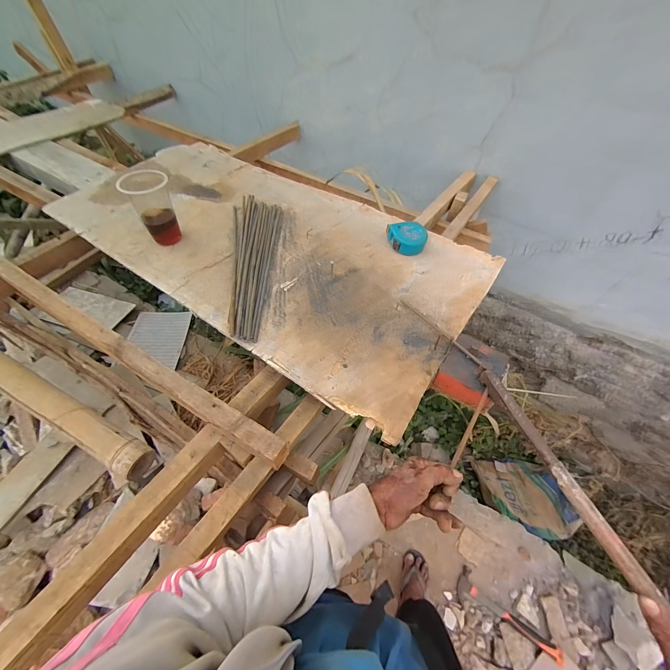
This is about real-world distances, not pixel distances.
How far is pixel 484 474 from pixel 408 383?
152.3 cm

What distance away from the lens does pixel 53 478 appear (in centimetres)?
102.3

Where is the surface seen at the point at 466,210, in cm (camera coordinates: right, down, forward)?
(41.3, -39.2, 96.1)

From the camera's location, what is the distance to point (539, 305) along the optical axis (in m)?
1.350

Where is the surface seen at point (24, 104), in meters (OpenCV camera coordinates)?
(-1.767, -1.311, 1.735)

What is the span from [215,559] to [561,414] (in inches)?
66.42

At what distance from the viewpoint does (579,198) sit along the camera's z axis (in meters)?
1.006

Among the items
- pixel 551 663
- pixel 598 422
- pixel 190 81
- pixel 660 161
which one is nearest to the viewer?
pixel 660 161

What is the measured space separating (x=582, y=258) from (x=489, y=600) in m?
1.278

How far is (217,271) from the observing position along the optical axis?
0.640m

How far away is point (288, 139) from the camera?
1360mm

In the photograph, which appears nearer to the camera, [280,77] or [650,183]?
[650,183]

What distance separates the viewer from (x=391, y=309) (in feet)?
1.948

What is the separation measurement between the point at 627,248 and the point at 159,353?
2.016 metres

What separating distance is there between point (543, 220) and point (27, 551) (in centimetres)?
204.0

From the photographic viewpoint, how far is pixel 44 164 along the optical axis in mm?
1081

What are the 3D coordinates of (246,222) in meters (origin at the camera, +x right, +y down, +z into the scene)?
(-0.215, -0.273, 0.739)

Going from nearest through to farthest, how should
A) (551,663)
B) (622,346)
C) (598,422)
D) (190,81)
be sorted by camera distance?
(551,663), (622,346), (598,422), (190,81)

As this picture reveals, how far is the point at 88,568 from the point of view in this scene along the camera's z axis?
38.0cm

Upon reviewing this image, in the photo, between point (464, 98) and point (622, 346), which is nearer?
point (464, 98)

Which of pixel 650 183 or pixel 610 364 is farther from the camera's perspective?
pixel 610 364

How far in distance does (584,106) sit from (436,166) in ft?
1.512

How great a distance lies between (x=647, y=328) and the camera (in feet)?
3.896
